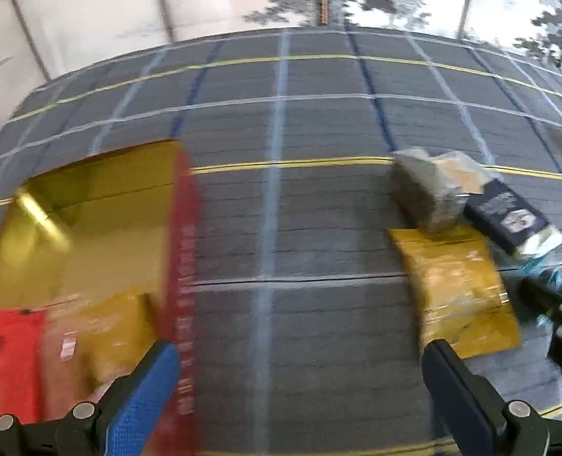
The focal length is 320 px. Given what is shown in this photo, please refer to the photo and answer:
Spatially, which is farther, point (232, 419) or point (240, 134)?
point (240, 134)

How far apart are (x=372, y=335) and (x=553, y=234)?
5.80 inches

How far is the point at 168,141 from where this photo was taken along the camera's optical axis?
0.22 m

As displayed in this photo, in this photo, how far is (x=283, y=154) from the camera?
0.27 metres

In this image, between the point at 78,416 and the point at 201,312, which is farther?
the point at 201,312

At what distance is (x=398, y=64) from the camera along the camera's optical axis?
0.37 meters

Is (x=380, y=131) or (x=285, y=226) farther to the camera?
(x=380, y=131)

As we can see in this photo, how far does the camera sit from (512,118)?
301mm

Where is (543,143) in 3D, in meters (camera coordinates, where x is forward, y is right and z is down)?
(0.274, 0.303, -0.108)

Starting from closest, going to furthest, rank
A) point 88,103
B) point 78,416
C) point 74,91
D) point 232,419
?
point 78,416
point 232,419
point 88,103
point 74,91

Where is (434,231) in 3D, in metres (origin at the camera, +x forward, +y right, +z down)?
(0.196, 0.102, 0.001)

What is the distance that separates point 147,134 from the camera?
31.2 centimetres

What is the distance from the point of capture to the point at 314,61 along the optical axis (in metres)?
0.38

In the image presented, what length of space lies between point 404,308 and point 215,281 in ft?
0.40

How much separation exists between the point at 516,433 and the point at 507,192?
20.3 cm

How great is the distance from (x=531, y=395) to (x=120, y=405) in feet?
0.72

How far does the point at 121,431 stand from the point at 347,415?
0.13 metres

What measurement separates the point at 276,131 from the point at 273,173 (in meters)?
0.06

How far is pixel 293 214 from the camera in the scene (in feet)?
0.76

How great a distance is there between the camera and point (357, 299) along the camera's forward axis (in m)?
0.19

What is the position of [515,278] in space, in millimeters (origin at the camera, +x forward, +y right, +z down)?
(185, 168, 33)

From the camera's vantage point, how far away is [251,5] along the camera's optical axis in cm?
79.6

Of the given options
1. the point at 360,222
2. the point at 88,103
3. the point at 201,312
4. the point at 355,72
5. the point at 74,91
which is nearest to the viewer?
the point at 201,312
